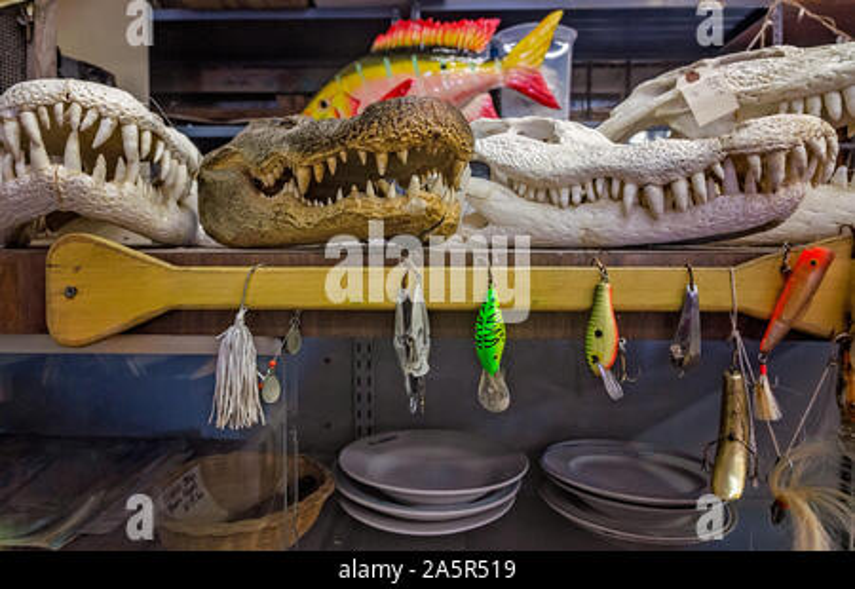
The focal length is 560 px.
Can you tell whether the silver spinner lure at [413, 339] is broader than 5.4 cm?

no

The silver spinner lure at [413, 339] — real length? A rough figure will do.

~12 cm

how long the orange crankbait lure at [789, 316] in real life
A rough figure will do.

~13 cm

